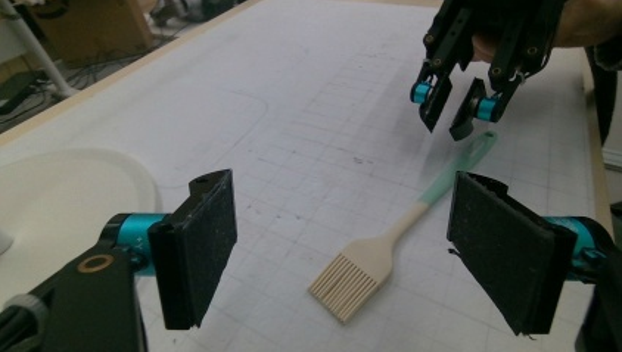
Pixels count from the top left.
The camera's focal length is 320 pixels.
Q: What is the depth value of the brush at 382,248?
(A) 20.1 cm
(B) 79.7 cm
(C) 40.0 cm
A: A
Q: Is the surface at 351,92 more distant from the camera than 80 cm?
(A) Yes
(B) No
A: B
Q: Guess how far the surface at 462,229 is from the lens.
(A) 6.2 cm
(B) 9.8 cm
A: B
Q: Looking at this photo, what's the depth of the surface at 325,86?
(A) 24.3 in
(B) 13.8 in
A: B
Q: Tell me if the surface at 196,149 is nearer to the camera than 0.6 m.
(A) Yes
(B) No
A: A
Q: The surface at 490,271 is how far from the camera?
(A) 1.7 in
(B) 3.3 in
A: B
